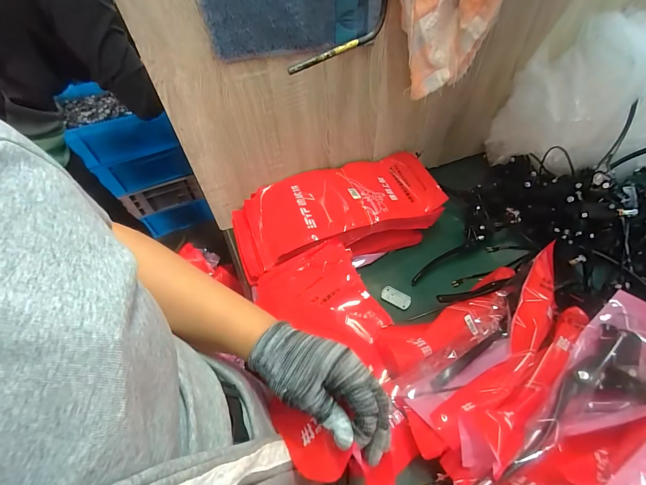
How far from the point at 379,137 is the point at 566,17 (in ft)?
1.274

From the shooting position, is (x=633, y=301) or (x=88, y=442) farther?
(x=633, y=301)

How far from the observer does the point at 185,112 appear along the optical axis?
19.19 inches

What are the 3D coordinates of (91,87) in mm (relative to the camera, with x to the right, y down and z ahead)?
(-875, -587, 1262)

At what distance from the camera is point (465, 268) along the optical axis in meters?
0.685

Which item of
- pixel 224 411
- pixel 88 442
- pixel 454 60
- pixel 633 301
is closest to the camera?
pixel 88 442

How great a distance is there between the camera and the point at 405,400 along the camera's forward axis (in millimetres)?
456

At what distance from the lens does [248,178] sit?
0.618 meters

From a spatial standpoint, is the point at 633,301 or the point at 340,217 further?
the point at 340,217

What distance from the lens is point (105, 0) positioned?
0.609 meters

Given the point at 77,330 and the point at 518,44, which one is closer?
the point at 77,330

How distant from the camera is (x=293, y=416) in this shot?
13.04 inches

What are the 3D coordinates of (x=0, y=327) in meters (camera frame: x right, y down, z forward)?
(-0.115, 0.030, 0.120)

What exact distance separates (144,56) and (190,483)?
0.465 meters

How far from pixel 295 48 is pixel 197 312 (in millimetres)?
380

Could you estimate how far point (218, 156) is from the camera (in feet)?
1.822

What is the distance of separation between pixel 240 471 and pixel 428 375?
0.342 metres

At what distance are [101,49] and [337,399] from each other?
751mm

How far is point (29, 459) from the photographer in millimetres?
120

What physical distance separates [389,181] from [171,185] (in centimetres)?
109.5

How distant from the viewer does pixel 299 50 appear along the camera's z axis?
0.473 m

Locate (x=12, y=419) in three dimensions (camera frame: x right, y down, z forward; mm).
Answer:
(-108, 62, 117)

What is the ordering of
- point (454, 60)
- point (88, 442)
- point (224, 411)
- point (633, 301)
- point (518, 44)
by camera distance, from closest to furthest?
point (88, 442), point (224, 411), point (633, 301), point (454, 60), point (518, 44)
